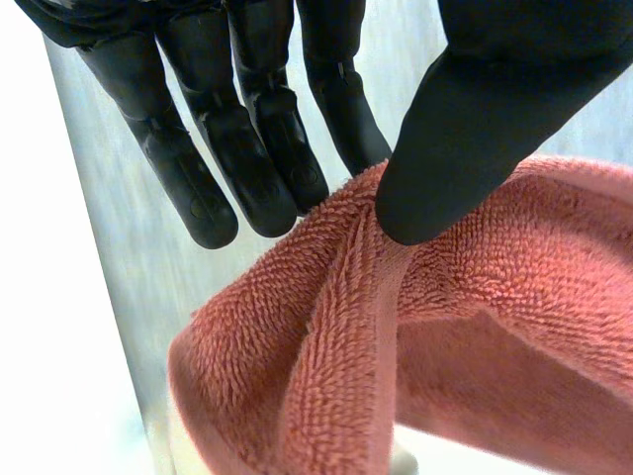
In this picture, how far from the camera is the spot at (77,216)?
Approximately 57.8 centimetres.
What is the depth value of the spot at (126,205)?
Roughly 61.4 centimetres.
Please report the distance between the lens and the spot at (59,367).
Its depth is about 47.7 centimetres.
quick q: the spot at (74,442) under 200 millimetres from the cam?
no
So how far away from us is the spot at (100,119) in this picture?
Roughly 60.8 centimetres from the viewpoint.
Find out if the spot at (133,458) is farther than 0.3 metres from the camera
yes
